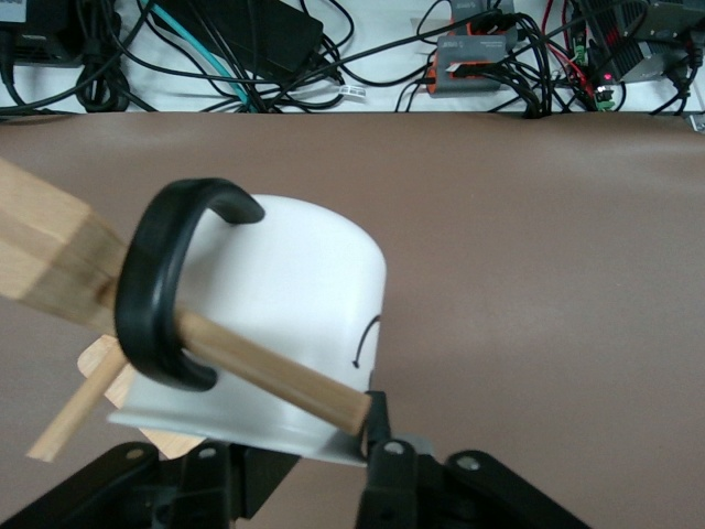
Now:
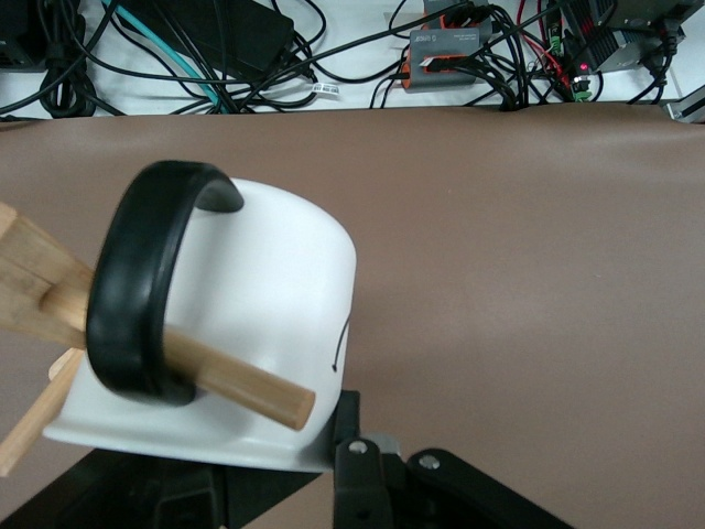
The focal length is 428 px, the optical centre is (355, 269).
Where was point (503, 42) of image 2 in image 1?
[530, 50]
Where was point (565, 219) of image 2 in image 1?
[586, 227]
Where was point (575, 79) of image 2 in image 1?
[599, 89]
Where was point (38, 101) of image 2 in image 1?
[73, 96]
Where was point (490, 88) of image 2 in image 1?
[515, 95]
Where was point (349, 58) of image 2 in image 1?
[376, 62]
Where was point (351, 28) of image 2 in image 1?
[379, 32]
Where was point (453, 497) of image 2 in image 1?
on the gripper
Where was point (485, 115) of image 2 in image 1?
[508, 121]
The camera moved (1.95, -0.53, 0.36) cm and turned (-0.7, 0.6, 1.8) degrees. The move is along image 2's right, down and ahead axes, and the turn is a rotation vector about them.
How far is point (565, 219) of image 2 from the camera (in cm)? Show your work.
Match in image 1: (586, 227)
Lens distortion: small
With the camera's turn undone = (586, 227) rotated by (0.7, -0.6, -1.8) degrees = (579, 215)
Disparity in x = 579 - 565 = 14 px
Pixels from centre = 579 - 355 = 224 px
Depth = (focal length · move right - pixels from centre · move ahead) / disparity = (428 · 1.95 - 224 · 0.36) / 14 = (834.6 - 80.64) / 14 = 753.96 / 14 = 53.9 cm
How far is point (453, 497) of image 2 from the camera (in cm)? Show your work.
Match in image 1: it moves with the camera, so can't triangulate
Depth by eye ≈ 9.8 cm
